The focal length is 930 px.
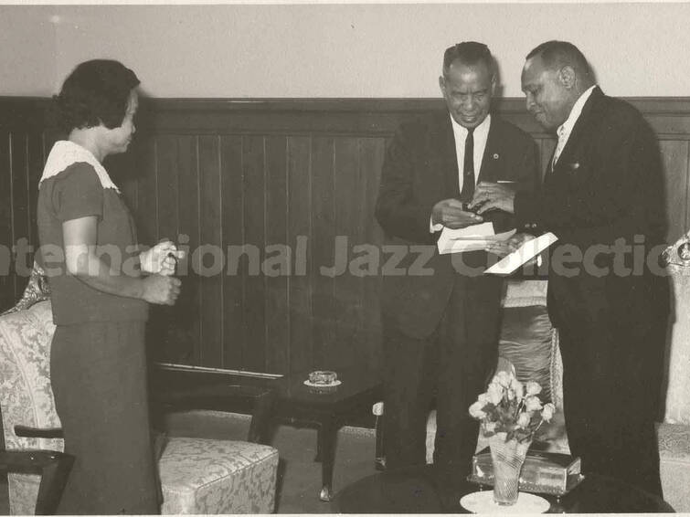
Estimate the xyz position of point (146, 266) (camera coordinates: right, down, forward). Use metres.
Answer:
(-0.56, 0.02, 2.63)

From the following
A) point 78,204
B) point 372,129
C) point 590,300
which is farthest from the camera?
point 372,129

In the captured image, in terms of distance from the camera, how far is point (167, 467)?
291cm

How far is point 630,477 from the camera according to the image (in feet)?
9.86

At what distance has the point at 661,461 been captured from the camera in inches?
130

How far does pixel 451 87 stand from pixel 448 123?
0.46 ft

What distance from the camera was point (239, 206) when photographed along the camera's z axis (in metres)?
4.95

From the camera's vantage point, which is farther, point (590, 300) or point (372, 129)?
point (372, 129)

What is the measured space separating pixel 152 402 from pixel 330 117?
2030 mm

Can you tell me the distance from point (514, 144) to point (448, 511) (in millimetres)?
1489

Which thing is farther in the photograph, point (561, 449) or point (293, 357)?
point (293, 357)

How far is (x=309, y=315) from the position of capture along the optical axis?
16.0 ft

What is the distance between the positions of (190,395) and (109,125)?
1005 millimetres

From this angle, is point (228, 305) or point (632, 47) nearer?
point (632, 47)

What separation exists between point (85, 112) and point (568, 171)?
1524 mm

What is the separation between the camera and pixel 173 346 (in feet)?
17.1

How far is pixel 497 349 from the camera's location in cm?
359

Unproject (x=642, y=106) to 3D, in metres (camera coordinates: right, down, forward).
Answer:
(1.32, -0.68, 4.14)

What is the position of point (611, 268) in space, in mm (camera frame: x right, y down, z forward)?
(854, 31, 2981)

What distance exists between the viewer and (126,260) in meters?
2.56

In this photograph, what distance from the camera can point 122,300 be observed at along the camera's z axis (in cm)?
253

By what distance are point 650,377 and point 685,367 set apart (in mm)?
800

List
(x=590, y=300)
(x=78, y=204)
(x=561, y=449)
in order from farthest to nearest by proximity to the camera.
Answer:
(x=561, y=449) → (x=590, y=300) → (x=78, y=204)
